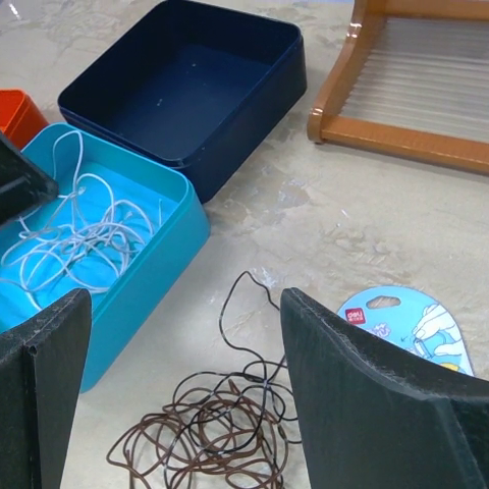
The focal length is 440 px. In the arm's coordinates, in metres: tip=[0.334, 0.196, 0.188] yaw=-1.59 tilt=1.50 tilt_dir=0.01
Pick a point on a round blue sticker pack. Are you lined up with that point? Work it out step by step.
Round blue sticker pack: pixel (412, 324)
Where the gripper would land, going straight down: (264, 419)
Gap right in the picture ≈ 0.105 m
Gap up in the picture ≈ 0.054 m
Picture right, in the arm's axes = (cos(yaw), sin(yaw)) = (cos(-1.59), sin(-1.59)) = (-0.019, -1.000)
Picture up, in the arm's axes = (-sin(yaw), cos(yaw)) = (1.000, -0.019)
Move = gap right * picture right + gap up * picture up = 0.105 * (-0.019, -1.000) + 0.054 * (1.000, -0.019) = (0.052, -0.106) m
Goal = tip + move = (0.334, 0.196) + (0.052, -0.106) = (0.386, 0.090) m
Distance to move = sqrt(0.052^2 + (-0.106)^2) = 0.118 m
Lined up (within 0.02 m)? 0.118 >= 0.02, so no
